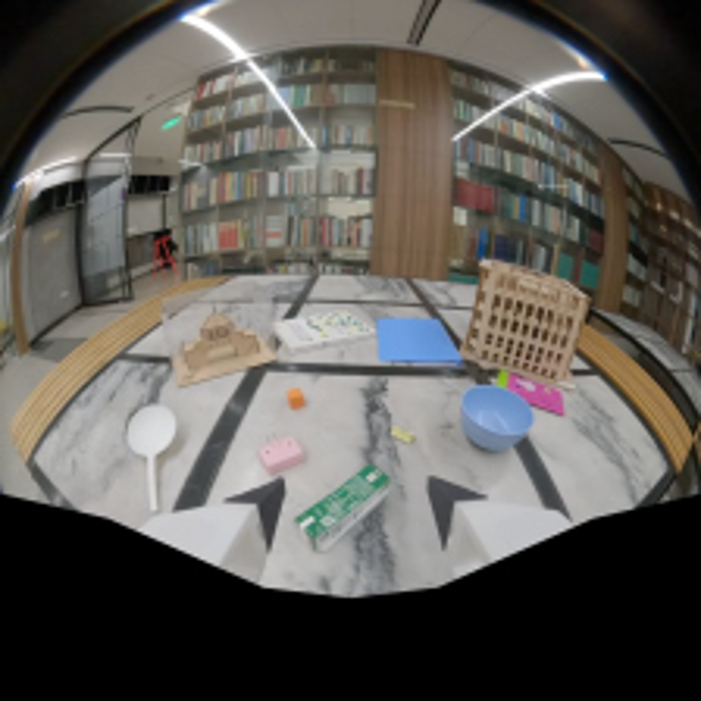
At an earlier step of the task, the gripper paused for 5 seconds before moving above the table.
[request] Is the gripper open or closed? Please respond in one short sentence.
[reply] The gripper is open.
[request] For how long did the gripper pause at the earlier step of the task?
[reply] 5 seconds
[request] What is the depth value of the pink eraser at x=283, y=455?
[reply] 0.402 meters
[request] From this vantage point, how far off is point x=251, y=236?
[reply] 2.306 meters
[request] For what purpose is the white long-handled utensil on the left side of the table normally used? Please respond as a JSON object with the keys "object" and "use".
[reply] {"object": "spoon", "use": "scooping, stirring or serving food"}
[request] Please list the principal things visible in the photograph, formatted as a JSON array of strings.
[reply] ["bowl", "spoon", "green and white box", "small orange cube", "pink block-like object", "small yellow object", "flat blue rectangular object", "wooden building model", "wooden lattice structure", "marble-patterned table", "bookshelves"]
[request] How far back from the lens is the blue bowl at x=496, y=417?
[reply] 0.493 meters
